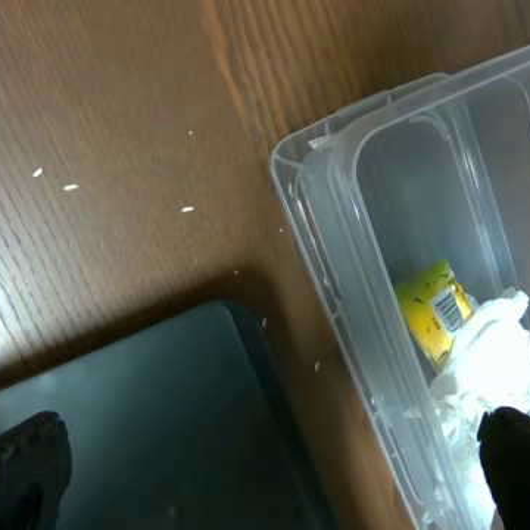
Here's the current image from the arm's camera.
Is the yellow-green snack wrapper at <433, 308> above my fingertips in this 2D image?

Yep.

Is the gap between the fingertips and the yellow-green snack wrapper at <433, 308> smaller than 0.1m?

Nope.

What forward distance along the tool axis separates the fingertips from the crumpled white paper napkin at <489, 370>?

7.1in.

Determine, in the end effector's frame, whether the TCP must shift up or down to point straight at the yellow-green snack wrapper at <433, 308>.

Down.

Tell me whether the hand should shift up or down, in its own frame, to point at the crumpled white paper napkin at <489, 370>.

Down.

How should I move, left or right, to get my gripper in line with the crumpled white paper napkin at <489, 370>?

Right.

